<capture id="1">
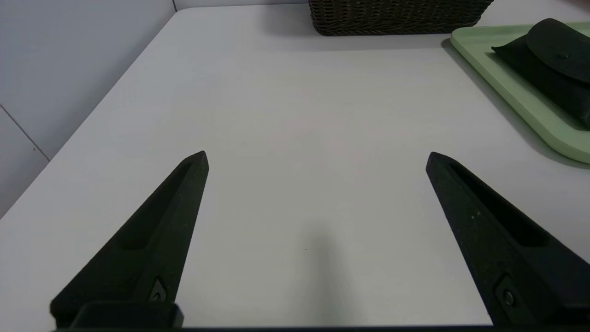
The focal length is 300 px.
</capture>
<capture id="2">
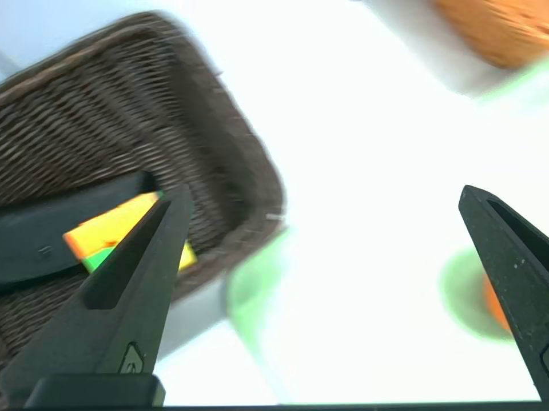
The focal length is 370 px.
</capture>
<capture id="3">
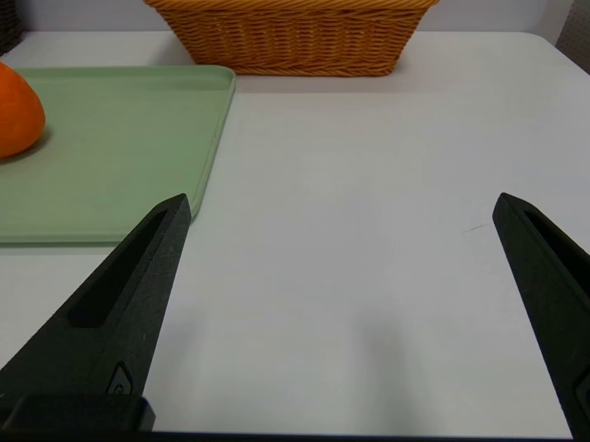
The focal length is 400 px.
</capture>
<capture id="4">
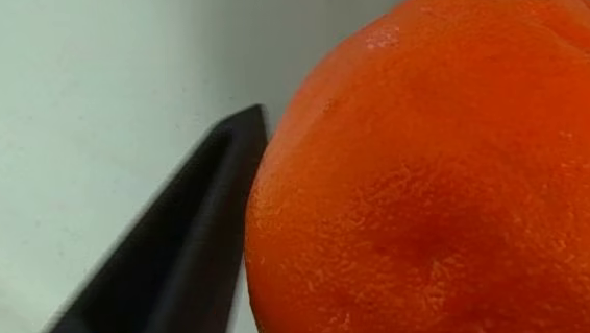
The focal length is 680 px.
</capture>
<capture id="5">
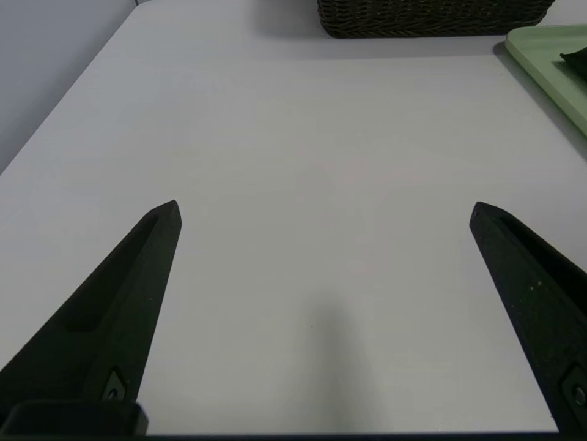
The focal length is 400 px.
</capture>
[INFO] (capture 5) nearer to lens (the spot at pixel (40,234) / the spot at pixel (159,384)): the spot at pixel (159,384)
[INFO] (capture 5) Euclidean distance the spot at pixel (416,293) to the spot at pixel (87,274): 18.2 cm
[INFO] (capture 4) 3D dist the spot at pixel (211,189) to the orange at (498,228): 4.7 cm
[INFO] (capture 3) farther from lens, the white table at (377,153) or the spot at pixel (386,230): the white table at (377,153)
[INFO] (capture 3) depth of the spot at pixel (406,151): 33.7 cm
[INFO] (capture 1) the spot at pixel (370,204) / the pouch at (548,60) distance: 25.8 cm
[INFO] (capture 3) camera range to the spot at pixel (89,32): 57.6 cm
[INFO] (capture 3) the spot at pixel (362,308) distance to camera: 22.1 cm
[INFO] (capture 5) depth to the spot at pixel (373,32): 42.5 cm
